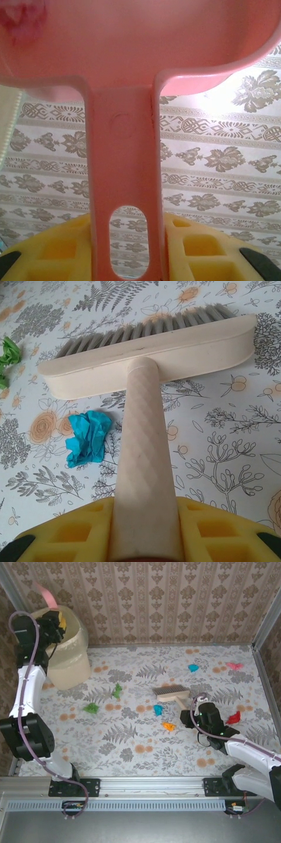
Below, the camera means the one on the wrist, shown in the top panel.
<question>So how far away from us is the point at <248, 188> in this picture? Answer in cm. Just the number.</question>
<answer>48.5</answer>
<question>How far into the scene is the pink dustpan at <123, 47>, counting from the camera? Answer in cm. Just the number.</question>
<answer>11.4</answer>
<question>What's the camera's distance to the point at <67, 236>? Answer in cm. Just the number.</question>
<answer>7.3</answer>
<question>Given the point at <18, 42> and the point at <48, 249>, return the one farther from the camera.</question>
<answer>point at <18, 42></answer>
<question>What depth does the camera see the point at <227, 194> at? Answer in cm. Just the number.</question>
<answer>50.2</answer>
